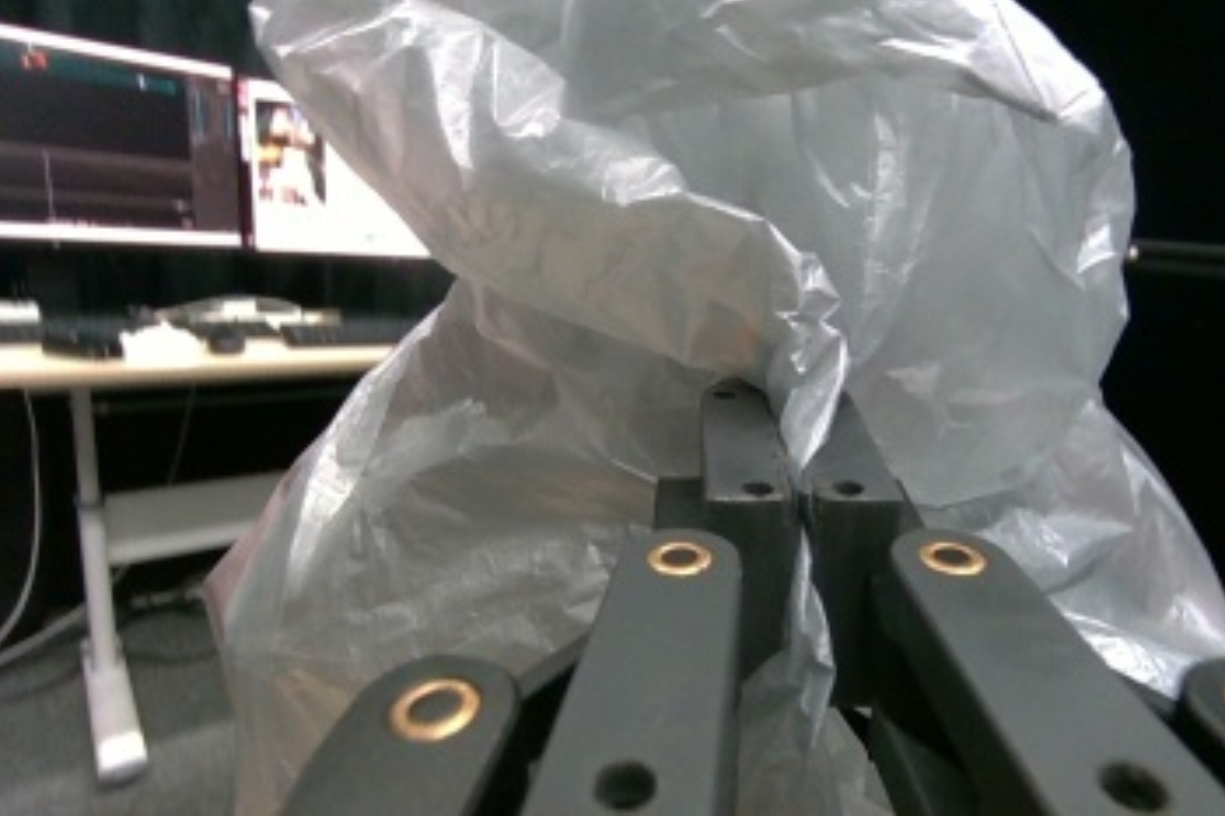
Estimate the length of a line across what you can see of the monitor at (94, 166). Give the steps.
Physical size ≈ 35.3 cm
Endpoints: (92, 238), (99, 42)
Size in the image = sqrt((99 - 92)^2 + (238 - 42)^2) = 196 px
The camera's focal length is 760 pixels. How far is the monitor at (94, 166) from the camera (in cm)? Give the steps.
Depth = focal length * physical size / size in the image = 760 * 35.3 / 196 = 136.9 cm
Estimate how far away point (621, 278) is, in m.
0.108
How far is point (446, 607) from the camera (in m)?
0.122
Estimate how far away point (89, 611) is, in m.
1.512
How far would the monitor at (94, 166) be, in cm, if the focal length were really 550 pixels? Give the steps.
Depth = focal length * physical size / size in the image = 550 * 35.3 / 196 = 99.1 cm
